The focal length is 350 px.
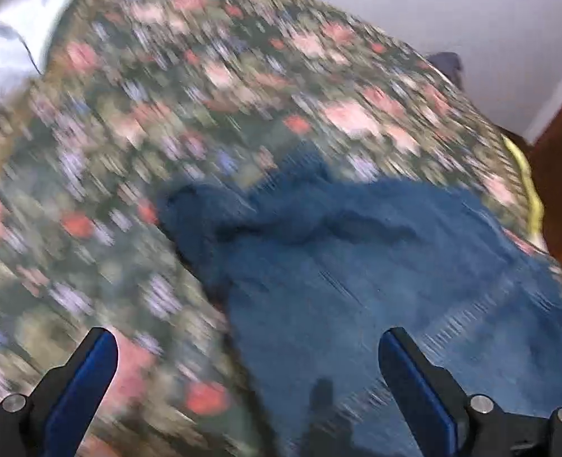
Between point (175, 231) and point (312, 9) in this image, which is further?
point (312, 9)

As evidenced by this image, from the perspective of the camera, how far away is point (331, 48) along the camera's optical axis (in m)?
0.522

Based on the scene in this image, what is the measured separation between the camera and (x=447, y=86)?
53.4 centimetres

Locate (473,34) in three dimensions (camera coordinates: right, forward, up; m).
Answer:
(0.976, 1.310, 0.952)

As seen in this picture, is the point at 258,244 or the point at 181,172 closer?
the point at 258,244

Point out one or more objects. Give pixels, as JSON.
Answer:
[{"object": "jeans", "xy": [386, 268]}]

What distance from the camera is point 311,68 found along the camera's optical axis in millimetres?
487

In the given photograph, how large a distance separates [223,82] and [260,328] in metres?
0.335

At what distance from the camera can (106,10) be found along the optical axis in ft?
1.314

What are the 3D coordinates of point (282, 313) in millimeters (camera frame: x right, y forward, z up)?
(2, 217, -54)

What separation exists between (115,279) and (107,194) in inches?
2.87

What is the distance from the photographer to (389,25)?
1.299 metres

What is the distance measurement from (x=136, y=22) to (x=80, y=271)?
38.1 centimetres

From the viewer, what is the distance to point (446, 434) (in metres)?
0.065

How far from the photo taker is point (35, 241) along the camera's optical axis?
0.222 meters

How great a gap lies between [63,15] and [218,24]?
25.7cm

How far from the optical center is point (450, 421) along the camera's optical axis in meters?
0.066

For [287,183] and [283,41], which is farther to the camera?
[283,41]
